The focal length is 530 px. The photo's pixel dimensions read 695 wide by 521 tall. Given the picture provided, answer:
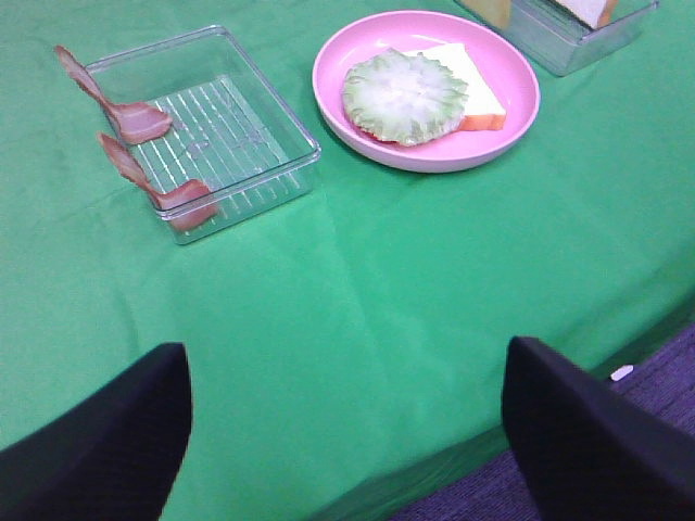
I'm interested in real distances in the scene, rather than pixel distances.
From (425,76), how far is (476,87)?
0.160 feet

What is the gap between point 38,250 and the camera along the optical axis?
409 mm

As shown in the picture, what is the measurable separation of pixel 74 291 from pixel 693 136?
1.824 ft

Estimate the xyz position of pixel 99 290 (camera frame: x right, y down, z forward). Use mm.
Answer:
(-178, 39, 391)

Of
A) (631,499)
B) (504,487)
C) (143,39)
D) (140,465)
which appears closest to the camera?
(631,499)

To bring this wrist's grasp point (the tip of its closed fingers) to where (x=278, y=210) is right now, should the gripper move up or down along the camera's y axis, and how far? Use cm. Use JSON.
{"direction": "up", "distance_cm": 5.4}

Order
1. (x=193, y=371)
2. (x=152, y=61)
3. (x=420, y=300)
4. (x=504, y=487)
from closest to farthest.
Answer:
(x=193, y=371), (x=420, y=300), (x=152, y=61), (x=504, y=487)

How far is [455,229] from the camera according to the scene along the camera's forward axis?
437 millimetres

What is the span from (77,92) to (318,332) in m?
0.340

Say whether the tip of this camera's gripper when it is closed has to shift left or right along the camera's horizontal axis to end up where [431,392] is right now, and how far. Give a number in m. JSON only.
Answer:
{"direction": "right", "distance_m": 0.058}

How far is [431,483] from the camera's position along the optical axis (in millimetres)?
365

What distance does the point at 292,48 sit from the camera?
1.862ft

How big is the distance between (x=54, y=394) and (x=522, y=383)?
1.089ft

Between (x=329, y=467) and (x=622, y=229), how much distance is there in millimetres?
303

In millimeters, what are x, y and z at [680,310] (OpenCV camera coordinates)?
(275, 61, 444)

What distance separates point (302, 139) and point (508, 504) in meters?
0.839

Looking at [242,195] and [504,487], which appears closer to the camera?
[242,195]

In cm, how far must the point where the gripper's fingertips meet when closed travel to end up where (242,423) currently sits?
24.4

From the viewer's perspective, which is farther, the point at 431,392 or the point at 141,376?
the point at 431,392

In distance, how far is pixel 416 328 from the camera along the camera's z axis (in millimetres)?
385

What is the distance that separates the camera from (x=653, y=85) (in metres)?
0.553

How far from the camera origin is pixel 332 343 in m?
0.375

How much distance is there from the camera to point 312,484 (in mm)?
323

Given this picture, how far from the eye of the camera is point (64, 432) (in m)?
0.081

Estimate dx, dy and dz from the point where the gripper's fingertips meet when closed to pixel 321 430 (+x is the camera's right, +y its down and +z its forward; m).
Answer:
(-0.015, 0.091, 0.220)

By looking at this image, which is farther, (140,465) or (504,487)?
(504,487)

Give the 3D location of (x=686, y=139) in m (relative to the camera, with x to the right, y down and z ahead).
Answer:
(0.322, -0.092, 0.510)
